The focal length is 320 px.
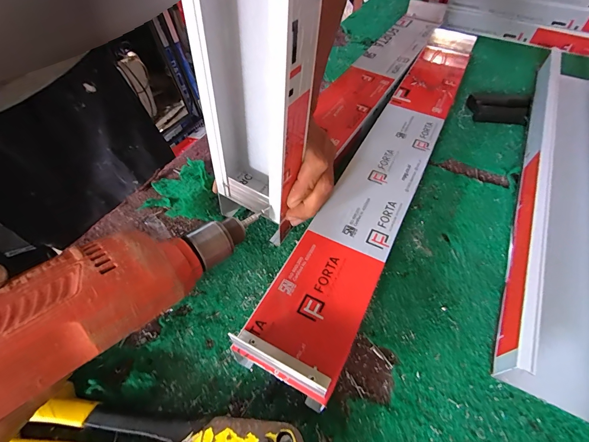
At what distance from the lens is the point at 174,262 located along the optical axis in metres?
0.214

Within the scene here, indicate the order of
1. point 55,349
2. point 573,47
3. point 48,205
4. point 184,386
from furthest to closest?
point 573,47
point 48,205
point 184,386
point 55,349

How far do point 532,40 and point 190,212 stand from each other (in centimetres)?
73.8

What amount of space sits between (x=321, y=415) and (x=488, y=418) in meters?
0.127

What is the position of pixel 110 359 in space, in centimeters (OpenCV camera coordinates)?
(-14.7, 11.0, 25.3)

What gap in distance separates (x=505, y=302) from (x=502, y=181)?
18.3 centimetres

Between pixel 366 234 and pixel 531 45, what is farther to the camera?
pixel 531 45

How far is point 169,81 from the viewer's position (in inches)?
64.21

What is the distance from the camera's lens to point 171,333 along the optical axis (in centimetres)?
27.0

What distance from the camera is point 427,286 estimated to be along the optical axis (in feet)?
1.010

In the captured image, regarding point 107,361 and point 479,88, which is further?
point 479,88

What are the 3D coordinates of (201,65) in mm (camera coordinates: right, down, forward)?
(-65, -108, 220)

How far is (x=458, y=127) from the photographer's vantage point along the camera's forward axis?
470mm

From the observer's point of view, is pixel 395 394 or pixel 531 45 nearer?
pixel 395 394

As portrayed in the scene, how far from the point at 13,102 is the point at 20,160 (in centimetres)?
7.8

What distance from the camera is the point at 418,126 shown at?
40.6 cm

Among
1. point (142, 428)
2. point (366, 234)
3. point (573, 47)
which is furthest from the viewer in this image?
point (573, 47)

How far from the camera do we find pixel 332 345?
23.3 centimetres

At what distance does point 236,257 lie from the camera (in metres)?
0.322

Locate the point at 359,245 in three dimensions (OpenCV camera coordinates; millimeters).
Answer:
(60, 22, 290)

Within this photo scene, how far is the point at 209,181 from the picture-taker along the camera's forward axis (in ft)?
1.219

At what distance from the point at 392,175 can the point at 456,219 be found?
0.091 meters

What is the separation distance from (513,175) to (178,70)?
1.385 metres
